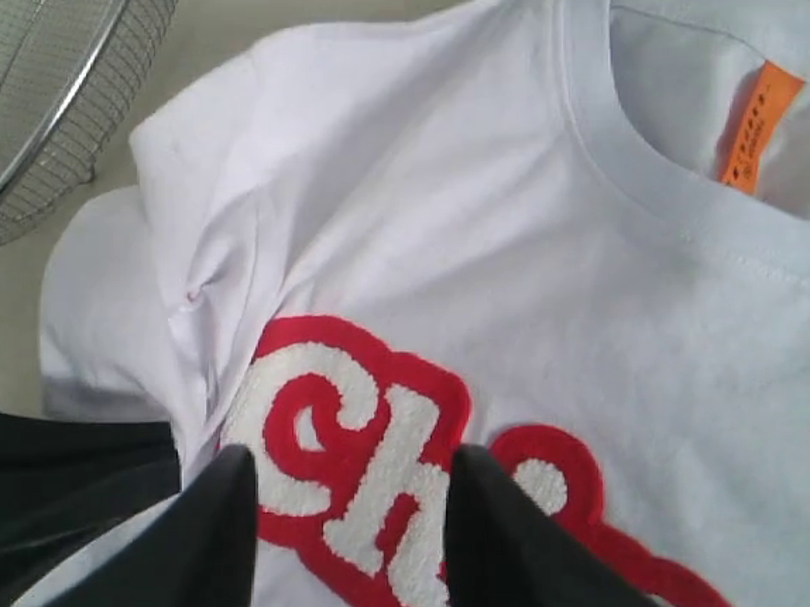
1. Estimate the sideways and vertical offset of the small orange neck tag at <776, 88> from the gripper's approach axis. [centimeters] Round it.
Right 14 cm / up 6 cm.
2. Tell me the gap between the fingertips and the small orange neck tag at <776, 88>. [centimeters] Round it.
20 cm.
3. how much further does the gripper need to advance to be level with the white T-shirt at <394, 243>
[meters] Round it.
0.16 m.
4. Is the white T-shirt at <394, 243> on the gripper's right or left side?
Right.
